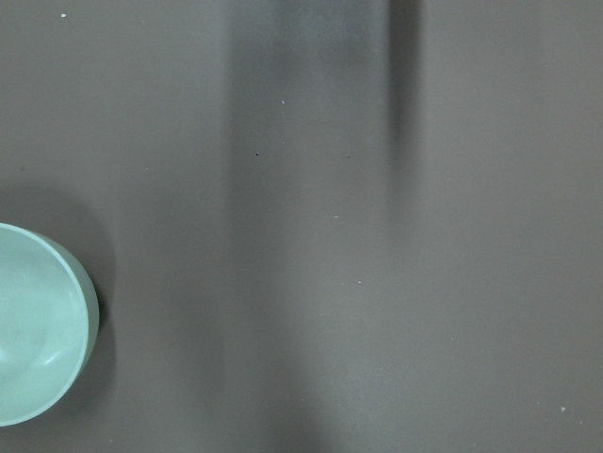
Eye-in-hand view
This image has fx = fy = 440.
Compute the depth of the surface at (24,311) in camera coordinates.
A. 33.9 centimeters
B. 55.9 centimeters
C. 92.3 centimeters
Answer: A
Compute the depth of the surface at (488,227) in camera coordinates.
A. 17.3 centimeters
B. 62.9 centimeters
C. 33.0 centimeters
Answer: C
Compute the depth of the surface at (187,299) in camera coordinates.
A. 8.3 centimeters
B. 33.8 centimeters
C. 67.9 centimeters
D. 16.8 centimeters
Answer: B
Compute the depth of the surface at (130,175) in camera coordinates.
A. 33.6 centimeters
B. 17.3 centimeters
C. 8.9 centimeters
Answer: A
